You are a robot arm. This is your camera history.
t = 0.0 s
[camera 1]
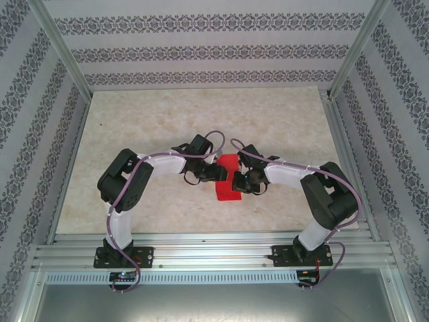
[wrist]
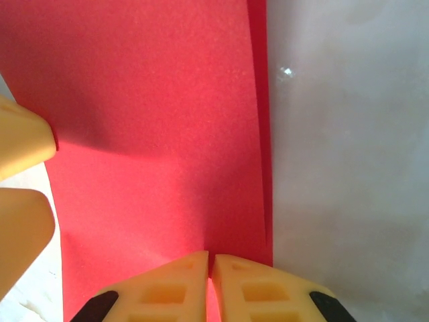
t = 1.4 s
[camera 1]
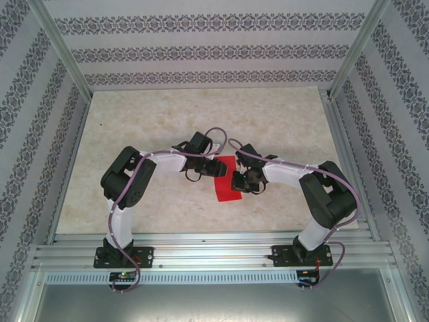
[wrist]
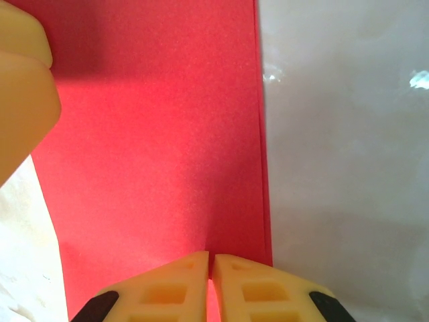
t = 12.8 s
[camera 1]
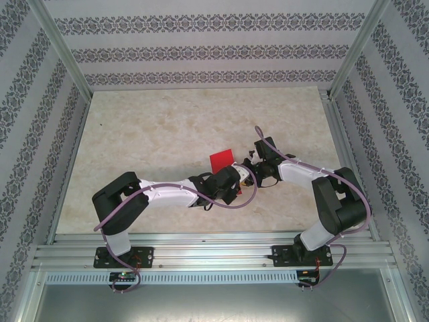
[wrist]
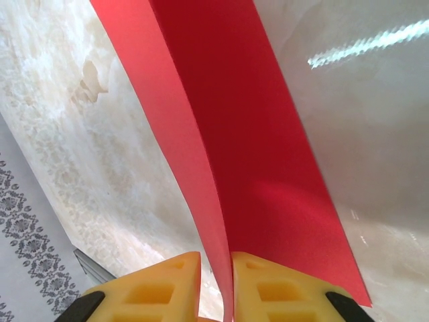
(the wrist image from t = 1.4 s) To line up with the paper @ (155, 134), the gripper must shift left.
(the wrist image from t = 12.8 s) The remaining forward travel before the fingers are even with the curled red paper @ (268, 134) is 33 millimetres.
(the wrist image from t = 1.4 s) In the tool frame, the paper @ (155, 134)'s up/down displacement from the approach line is 45 millimetres up.
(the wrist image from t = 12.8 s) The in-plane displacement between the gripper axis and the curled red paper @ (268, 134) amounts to 21 millimetres right and 37 millimetres up.
